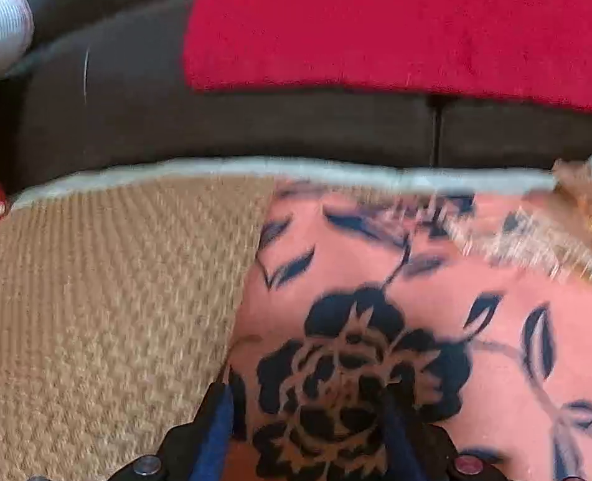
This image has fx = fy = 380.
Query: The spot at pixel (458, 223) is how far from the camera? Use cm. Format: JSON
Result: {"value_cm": 19.8}
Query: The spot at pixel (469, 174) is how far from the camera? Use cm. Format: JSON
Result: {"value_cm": 30.0}
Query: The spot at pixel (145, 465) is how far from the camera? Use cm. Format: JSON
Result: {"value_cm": 7.0}
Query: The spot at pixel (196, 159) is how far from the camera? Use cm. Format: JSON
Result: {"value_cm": 34.5}
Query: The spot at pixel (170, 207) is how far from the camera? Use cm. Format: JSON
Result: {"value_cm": 27.5}
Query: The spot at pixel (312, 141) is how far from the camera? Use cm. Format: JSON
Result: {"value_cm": 32.0}
